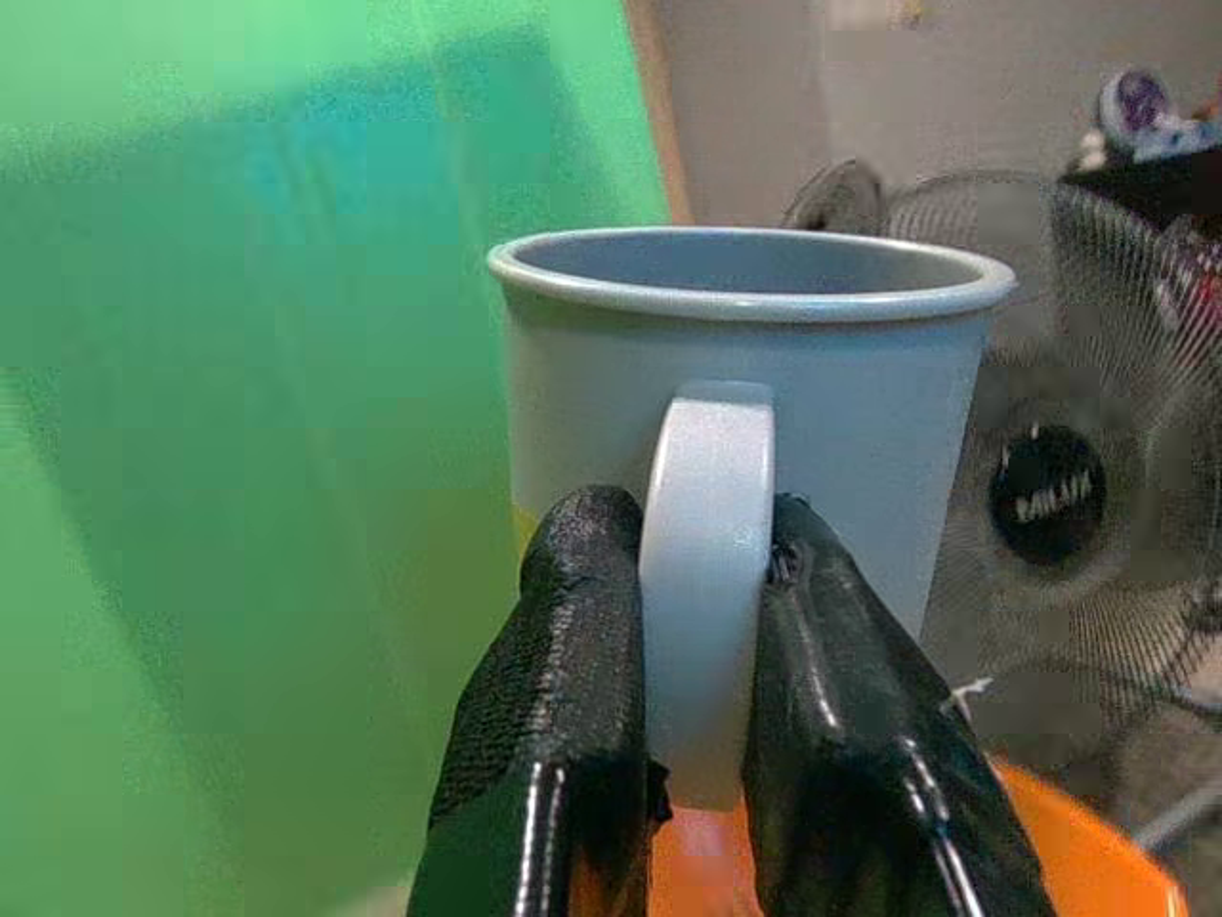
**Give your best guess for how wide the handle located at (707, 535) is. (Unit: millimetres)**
Side to side, the width of the handle located at (707, 535) is about 11 mm.

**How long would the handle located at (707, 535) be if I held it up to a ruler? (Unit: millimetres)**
The real-world length of the handle located at (707, 535) comes to approximately 46 mm.

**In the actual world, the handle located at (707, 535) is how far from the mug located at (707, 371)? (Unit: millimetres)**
The distance from the handle located at (707, 535) to the mug located at (707, 371) is 27 mm.

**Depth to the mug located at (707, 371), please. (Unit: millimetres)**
The estimated depth of the mug located at (707, 371) from the camera is 94 mm.

